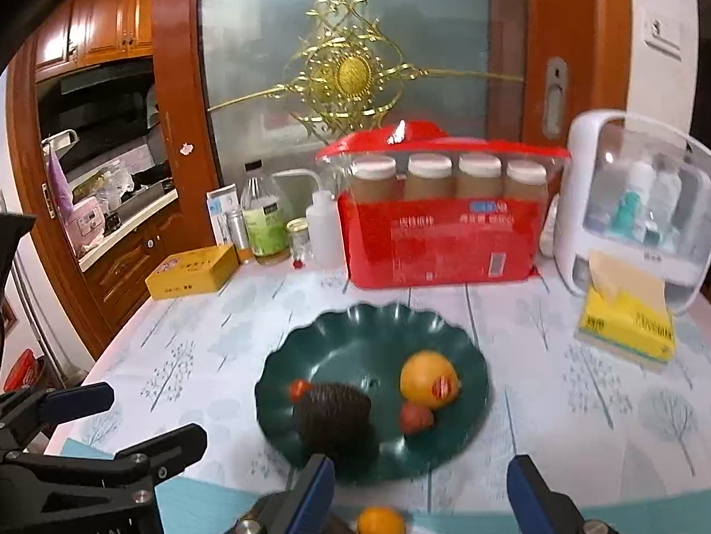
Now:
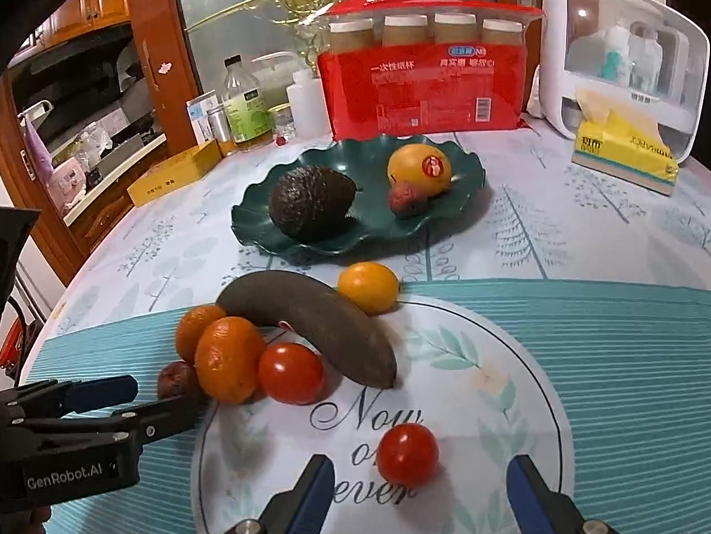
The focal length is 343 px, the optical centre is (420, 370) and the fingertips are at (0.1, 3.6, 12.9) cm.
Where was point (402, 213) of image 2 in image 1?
[411, 434]
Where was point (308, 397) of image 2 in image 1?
out of view
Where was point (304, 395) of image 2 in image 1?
out of view
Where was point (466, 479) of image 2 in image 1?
out of view
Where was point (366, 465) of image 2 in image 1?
out of view
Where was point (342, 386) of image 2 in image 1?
out of view
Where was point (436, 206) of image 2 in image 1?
[440, 420]
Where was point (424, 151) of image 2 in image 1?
[435, 370]
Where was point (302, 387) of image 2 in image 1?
out of view
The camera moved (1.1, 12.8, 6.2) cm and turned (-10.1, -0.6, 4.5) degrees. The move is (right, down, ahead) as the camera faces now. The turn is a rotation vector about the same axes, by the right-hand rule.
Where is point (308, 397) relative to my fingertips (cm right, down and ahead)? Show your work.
Same point in image 1: out of view, so can't triangulate
Depth ≈ 16.7 cm
Right of the camera ≈ -5.7 cm
Down from the camera ≈ 1.3 cm
From the fingertips = (right, down, depth) − fingertips = (-5.7, 1.3, 16.7) − (0.1, 3.6, 12.9) = (-5.8, -2.3, 3.8) cm
Between the fingers? no
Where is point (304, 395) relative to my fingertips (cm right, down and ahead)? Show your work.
Same point in image 1: out of view, so can't triangulate
Depth ≈ 16.6 cm
Right of the camera ≈ -5.9 cm
Down from the camera ≈ 1.3 cm
From the fingertips = (right, down, depth) − fingertips = (-5.9, 1.3, 16.6) − (0.1, 3.6, 12.9) = (-6.0, -2.3, 3.7) cm
Between the fingers? no
